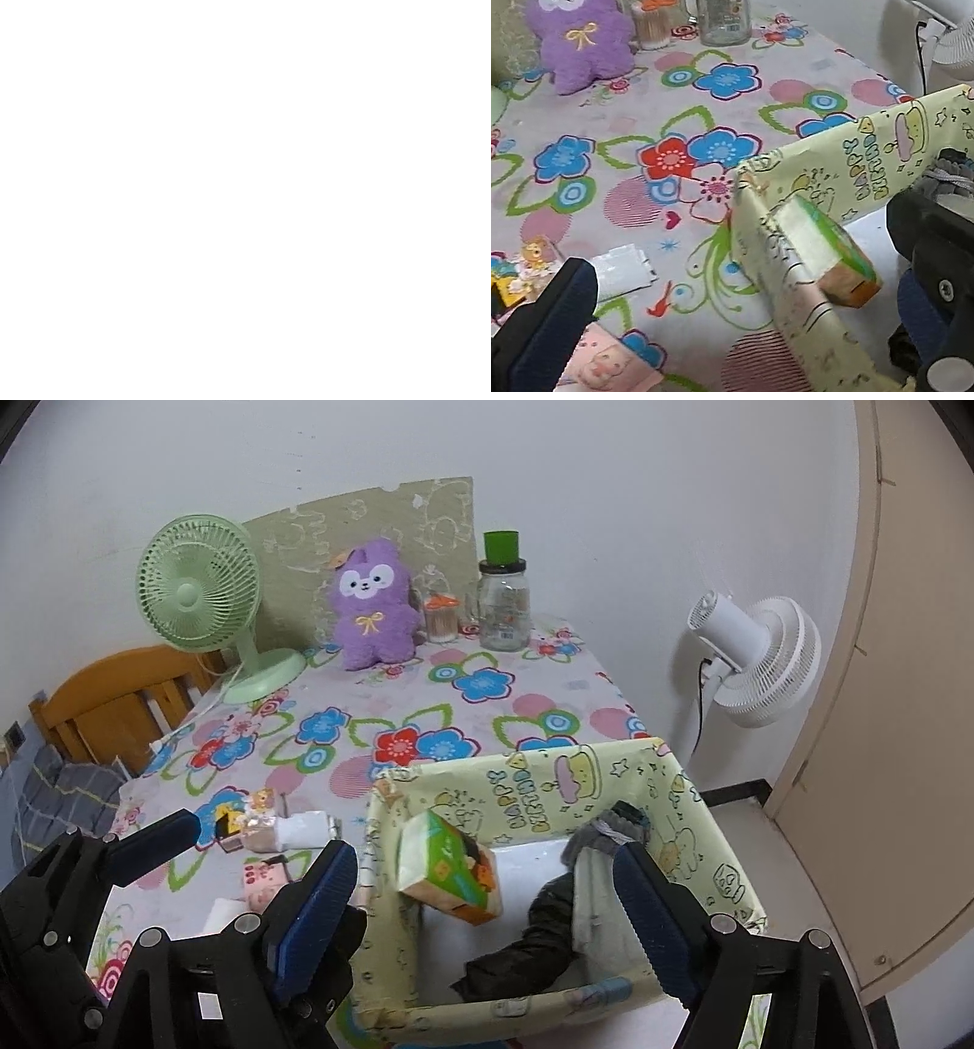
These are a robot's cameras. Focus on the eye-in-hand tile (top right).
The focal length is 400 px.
Input: How far does the camera sit from the yellow-green cartoon-print box near x=871, y=153?
Output: around 25.3 cm
Input: Camera-to-purple plush near x=579, y=16 range?
Output: around 47.7 cm
Input: How far is the toothpick pot near x=652, y=27 from me, looking through this camera?
Output: around 56.2 cm
Input: How far back from the lens is the pink tissue pack near x=609, y=369?
Output: around 22.2 cm
